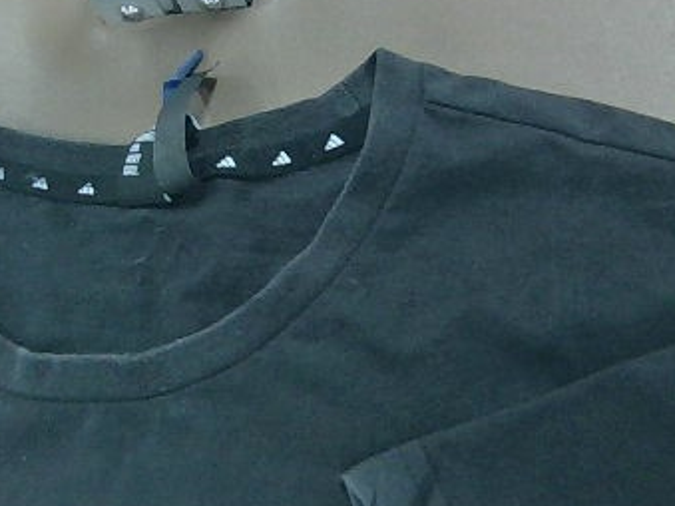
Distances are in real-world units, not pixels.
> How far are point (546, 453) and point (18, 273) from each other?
7.6in or so.
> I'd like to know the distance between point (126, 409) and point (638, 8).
roughly 8.5in
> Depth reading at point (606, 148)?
Roughly 11.7in from the viewpoint.
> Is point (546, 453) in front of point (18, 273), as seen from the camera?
Yes
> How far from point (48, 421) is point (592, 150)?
7.8in
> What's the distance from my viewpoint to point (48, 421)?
Its depth is about 11.9in.
